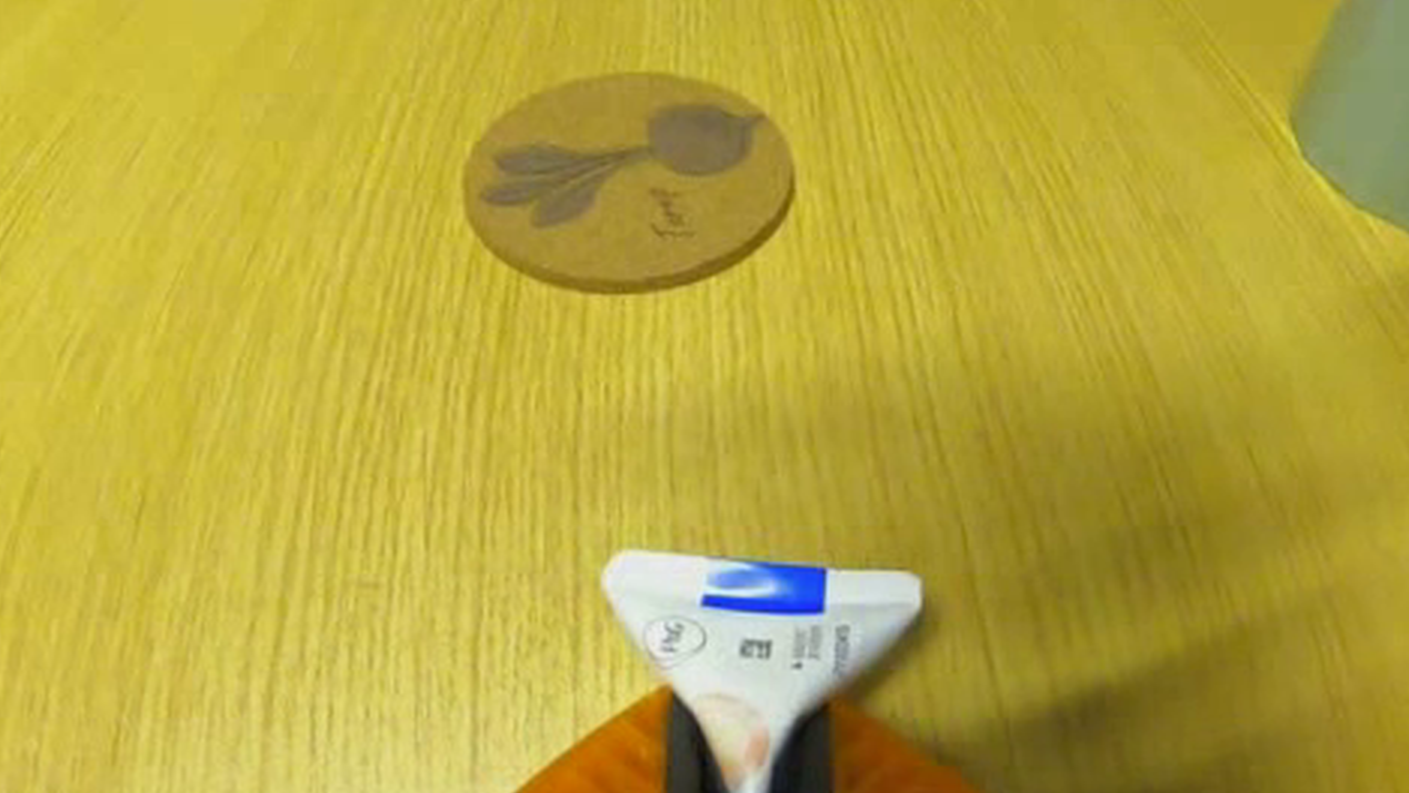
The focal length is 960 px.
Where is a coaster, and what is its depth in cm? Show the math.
Location: (626, 178)
Edge pixels: (465, 199), (791, 166)
Size in pixels = sqrt((791 - 465)^2 + (199 - 166)^2) = 328 px
Real size ≈ 8.6 cm
Distance from the camera = focal length * real size / size in pixels = 960 * 8.6 / 328 = 25.2 cm
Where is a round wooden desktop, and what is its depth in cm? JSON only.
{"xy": [109, 491], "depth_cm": 17.6}
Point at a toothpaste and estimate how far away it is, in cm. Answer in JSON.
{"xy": [755, 656], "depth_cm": 13.8}
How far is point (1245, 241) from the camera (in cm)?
24.1
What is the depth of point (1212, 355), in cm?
21.5
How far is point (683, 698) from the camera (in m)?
0.132
